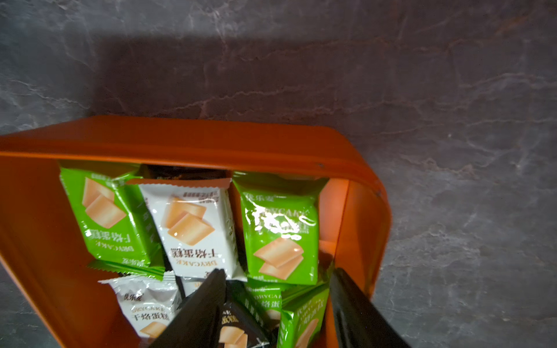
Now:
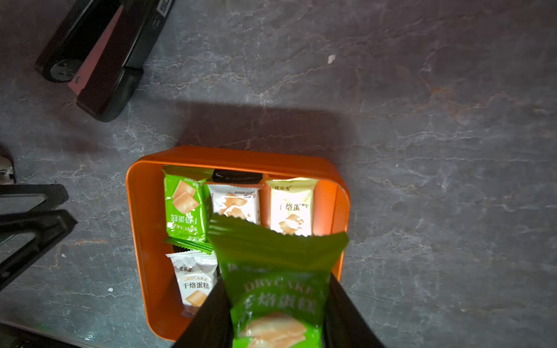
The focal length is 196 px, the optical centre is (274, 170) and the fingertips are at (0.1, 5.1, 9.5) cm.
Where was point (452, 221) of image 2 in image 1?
[519, 216]
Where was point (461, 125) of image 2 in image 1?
out of view
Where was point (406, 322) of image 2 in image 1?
[429, 332]
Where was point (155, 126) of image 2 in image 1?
[43, 85]
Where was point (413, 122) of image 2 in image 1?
[492, 56]
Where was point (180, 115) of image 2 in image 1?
[79, 61]
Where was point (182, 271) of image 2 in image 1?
[128, 300]
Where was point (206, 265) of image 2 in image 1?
[161, 291]
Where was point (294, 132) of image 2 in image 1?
[279, 84]
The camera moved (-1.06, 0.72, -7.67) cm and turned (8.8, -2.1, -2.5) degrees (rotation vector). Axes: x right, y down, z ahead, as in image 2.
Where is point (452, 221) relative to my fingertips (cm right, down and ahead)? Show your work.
In image 1: (519, 216)
Lens distortion: small
Without the rotation = (519, 216) rotated by (-8.8, 2.1, 2.5) degrees = (550, 265)
Disparity in x = 550 - 452 = 98 px
Pixels from centre = 550 - 274 = 276 px
Depth = (focal length * move right - pixels from centre * move ahead) / disparity = (196 * (-1.06) - 276 * (-7.67)) / 98 = (-207.76 - (-2116.92)) / 98 = 1909.16 / 98 = 19.5 cm
Right of the camera: about 17.7 cm
Down from the camera: about 4.8 cm
From the fingertips = (right, down, depth) - fingertips = (17.7, 4.8, 19.5) - (0.1, 5.1, 9.5) = (17.6, -0.3, 10.0) cm
Between the fingers? no
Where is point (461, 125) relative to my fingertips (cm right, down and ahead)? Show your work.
In image 1: out of view, so can't triangulate
Depth: about 17.3 cm
Right of the camera: about 16.5 cm
Down from the camera: about -3.7 cm
From the fingertips = (right, down, depth) - fingertips = (16.5, -3.7, 17.3) - (0.1, 5.1, 9.5) = (16.4, -8.8, 7.8) cm
Between the fingers? no
